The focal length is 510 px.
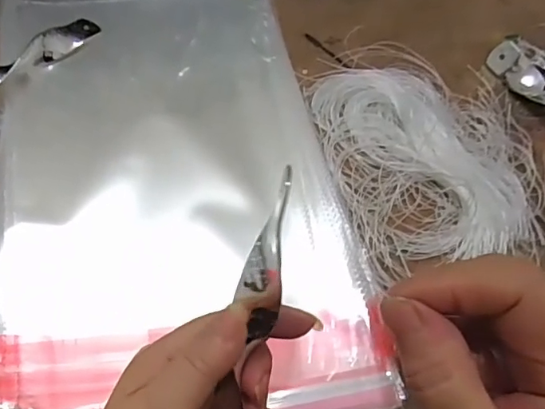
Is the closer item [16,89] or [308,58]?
[16,89]

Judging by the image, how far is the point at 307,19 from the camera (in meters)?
0.500

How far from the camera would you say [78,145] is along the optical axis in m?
0.368

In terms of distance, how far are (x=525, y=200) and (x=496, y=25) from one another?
201mm

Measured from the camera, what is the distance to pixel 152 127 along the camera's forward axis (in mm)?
390

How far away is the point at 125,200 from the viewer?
1.154 feet

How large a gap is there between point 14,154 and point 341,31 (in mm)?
311

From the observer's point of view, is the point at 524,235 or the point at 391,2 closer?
the point at 524,235

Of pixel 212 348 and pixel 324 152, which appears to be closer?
pixel 212 348

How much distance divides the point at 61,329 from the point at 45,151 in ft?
0.447

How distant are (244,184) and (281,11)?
205 millimetres

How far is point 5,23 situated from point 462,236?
1.326ft

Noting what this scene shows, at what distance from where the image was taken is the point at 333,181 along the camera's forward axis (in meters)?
0.399

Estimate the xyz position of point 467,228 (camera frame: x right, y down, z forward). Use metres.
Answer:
(0.137, 0.019, 0.394)

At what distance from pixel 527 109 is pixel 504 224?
5.17 inches

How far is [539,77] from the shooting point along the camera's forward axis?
1.638 ft

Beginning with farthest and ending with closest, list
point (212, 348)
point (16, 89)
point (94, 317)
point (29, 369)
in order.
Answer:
point (16, 89), point (94, 317), point (29, 369), point (212, 348)

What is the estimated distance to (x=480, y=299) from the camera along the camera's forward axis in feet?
0.567

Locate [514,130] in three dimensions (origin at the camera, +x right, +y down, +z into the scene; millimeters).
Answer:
(195, -58, 464)

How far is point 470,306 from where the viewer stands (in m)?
0.175

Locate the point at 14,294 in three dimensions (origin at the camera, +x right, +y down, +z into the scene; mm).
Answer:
(-164, 57, 301)

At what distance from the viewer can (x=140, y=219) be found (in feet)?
1.139

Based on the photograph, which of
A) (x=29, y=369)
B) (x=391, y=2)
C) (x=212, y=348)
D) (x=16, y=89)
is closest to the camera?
(x=212, y=348)
